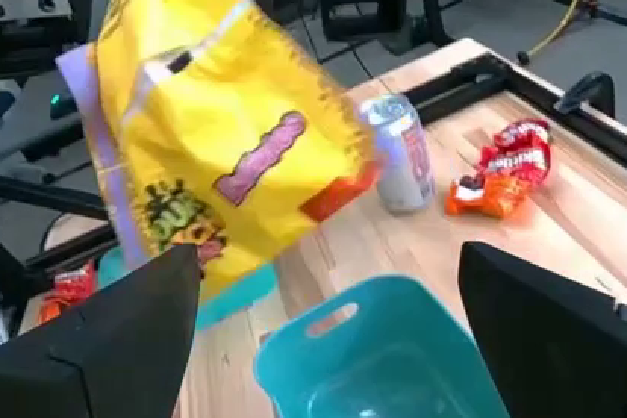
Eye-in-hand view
the yellow packet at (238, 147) L/R of the gripper: left
sideways and up-down fingertip shift to the teal bin at (376, 383) (centimetres): 6.1 right / 24.8 down
Camera frame vertical offset sign from the tool axis for the yellow packet: up
the yellow packet approach depth from the jaw tips (centimetres): 0.7
tool tip to the teal bin at (376, 383) along axis (centimetres): 22.7
